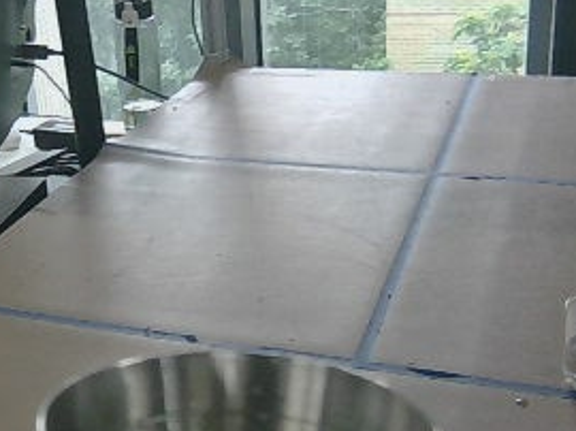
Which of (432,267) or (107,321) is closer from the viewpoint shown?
(107,321)

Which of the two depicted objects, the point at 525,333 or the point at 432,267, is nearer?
the point at 525,333

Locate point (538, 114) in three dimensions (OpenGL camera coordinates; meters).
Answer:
(0.308, 0.125, -1.294)

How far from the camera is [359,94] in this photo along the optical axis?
1401 mm

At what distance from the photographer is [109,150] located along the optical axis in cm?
121.7

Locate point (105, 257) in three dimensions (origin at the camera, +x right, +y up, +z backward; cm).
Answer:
(-17.5, -4.0, -94.0)

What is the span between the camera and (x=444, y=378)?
0.743 meters

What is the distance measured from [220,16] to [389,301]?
76.1cm

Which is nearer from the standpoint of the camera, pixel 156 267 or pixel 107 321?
pixel 107 321

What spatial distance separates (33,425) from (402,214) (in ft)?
1.527

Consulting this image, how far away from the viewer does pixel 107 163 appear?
1178 millimetres

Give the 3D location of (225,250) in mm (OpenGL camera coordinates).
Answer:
(-60, -34, -946)

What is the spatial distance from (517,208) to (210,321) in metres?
0.365

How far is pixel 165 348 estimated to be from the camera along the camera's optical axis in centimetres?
78.3

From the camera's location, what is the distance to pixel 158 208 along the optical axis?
3.439ft

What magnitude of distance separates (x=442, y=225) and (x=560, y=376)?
10.74 inches

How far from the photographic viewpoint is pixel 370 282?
88.3cm

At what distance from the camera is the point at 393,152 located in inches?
46.47

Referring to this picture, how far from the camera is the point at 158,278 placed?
35.30 inches

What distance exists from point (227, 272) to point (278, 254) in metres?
0.058

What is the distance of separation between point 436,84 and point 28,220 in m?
0.653
